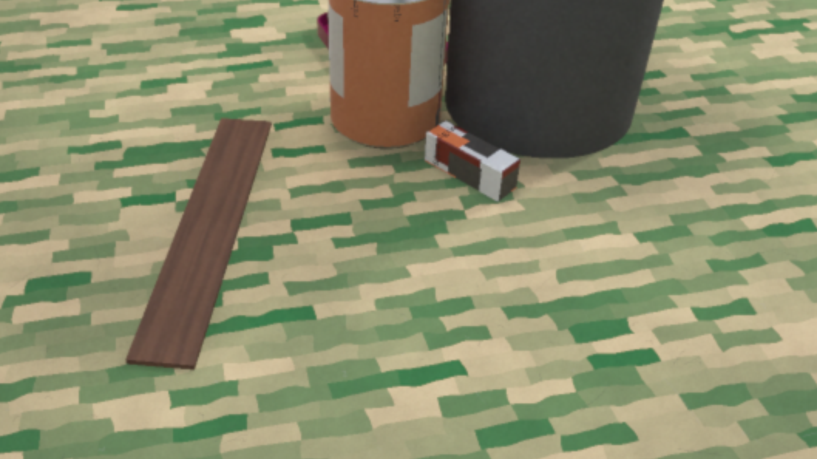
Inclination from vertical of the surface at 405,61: 0 deg
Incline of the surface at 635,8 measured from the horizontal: 89 deg
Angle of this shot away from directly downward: 48 deg
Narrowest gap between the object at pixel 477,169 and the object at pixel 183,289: 0.104 metres
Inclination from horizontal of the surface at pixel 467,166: 90 deg
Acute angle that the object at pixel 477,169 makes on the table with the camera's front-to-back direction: 50 deg
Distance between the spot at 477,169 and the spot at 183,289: 0.188 metres
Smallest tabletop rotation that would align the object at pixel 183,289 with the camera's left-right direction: 86 deg
